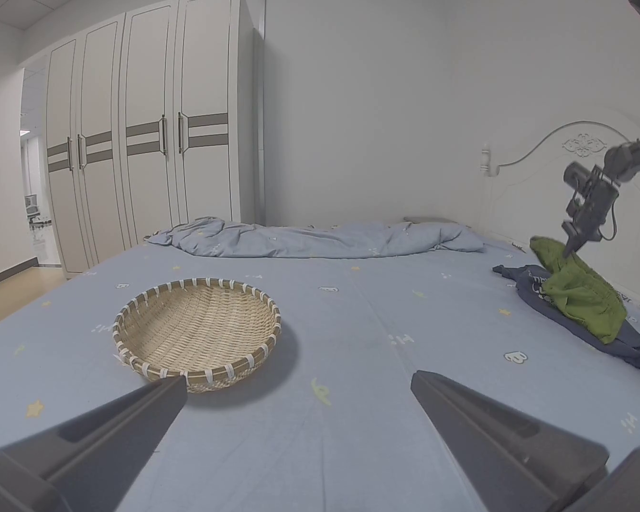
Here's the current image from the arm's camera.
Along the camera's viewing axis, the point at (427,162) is 188cm out.
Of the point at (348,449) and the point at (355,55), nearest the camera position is the point at (348,449).
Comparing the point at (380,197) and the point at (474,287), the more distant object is the point at (380,197).
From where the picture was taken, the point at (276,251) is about 92cm away.
